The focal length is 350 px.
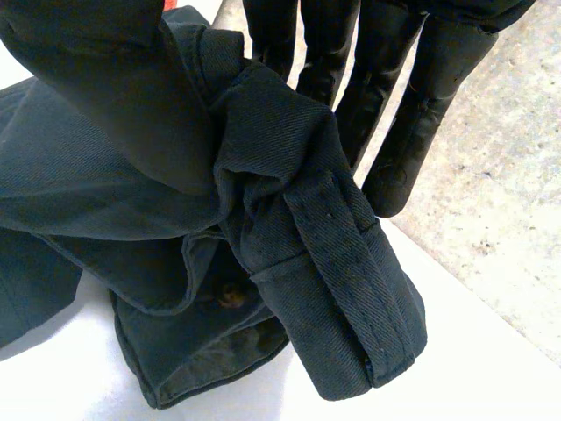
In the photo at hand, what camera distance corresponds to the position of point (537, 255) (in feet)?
1.737

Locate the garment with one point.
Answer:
(333, 264)

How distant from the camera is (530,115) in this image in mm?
520

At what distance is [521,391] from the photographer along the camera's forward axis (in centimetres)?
39.3

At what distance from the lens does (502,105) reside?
1.771 ft

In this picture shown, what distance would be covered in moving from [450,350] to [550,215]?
29.7 cm

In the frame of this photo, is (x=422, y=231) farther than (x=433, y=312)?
Yes

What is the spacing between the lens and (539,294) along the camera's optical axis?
532mm

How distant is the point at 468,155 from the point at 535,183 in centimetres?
10.3

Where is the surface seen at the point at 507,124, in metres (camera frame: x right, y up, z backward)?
(0.362, 0.130, -0.539)

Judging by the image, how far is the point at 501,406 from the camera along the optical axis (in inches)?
13.60

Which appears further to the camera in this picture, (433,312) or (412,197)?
(412,197)

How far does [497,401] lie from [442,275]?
9.45 inches

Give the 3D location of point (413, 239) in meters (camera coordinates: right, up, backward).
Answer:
(0.250, -0.058, -0.634)

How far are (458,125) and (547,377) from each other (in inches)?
15.41

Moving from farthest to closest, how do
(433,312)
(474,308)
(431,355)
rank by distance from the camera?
(474,308) > (433,312) > (431,355)

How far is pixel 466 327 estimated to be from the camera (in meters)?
0.452

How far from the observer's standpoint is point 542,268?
1.732 ft
